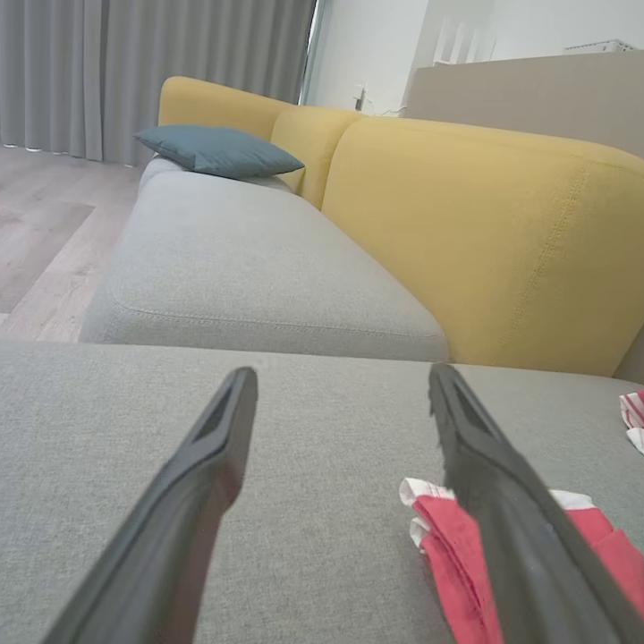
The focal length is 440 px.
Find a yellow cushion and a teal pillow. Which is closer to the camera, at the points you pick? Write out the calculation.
Yellow cushion: pixel (521, 224), depth ≈ 68.1 cm
Teal pillow: pixel (215, 150), depth ≈ 156.0 cm
Comparison: 68.1 < 156.0
Closer: yellow cushion
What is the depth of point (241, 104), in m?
2.563
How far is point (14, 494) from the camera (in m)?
0.236
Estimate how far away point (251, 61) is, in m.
3.230
